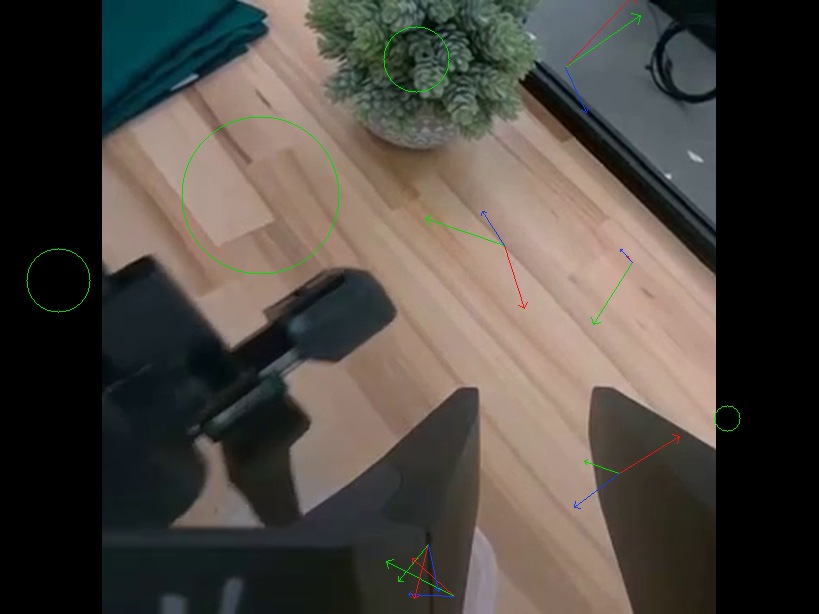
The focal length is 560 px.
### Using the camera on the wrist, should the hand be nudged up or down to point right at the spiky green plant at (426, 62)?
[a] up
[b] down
a

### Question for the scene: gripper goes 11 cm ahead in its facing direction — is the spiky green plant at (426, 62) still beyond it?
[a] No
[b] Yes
b

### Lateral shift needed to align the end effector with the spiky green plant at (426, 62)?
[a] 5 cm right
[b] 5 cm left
b

